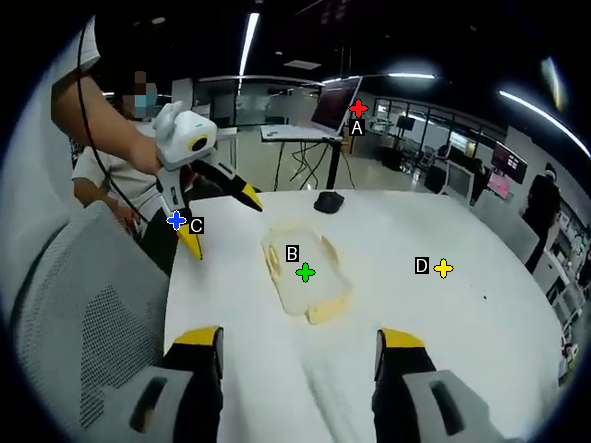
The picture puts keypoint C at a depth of 216 millimetres.
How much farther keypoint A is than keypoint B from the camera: 4045 millimetres.
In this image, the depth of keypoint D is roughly 340 millimetres.
